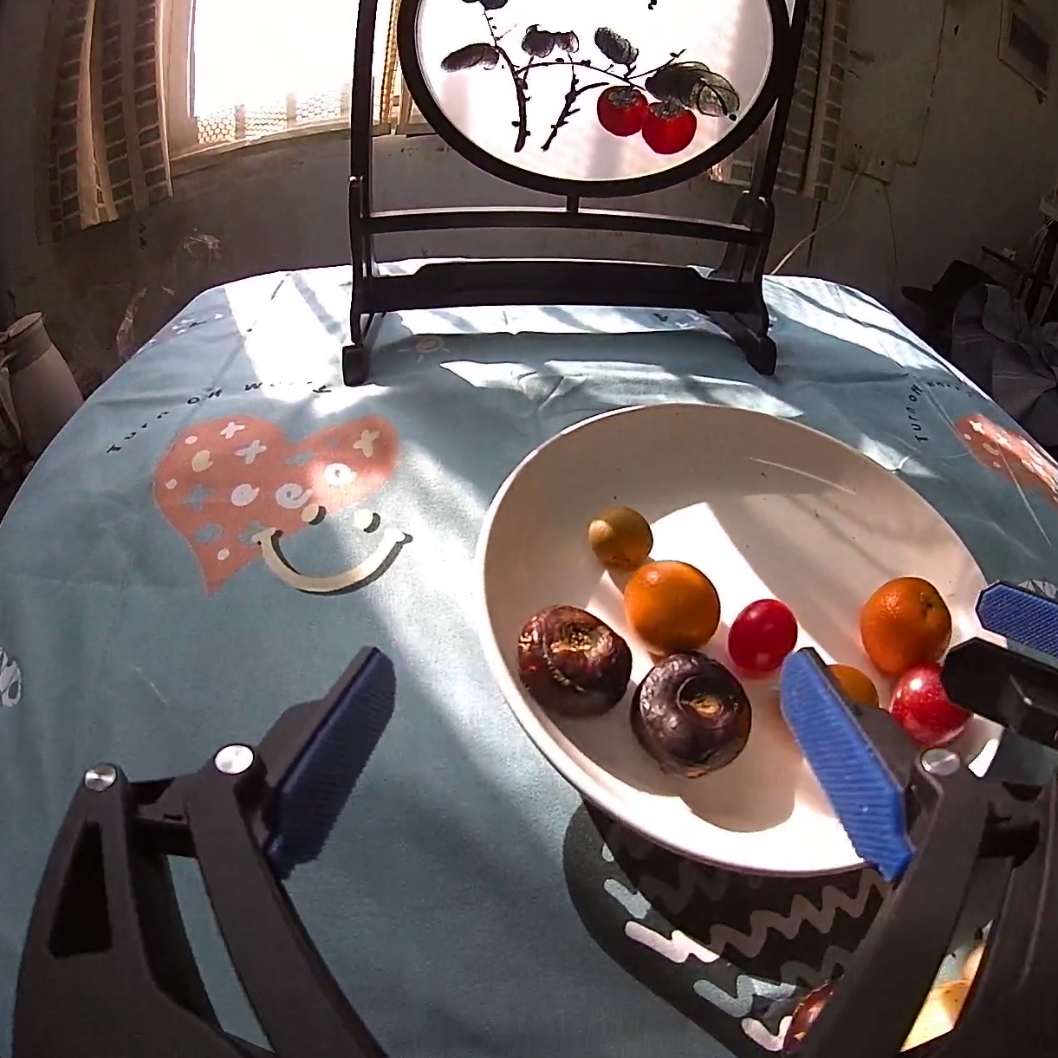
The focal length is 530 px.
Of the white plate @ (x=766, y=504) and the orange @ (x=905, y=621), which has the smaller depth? the orange
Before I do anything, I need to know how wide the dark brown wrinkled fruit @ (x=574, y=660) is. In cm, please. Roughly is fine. 4cm
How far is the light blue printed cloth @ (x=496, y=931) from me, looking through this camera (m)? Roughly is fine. 0.13m
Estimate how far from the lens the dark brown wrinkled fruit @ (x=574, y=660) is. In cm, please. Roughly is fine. 18cm
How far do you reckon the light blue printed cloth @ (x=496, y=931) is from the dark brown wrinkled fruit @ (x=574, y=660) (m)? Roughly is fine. 0.10m
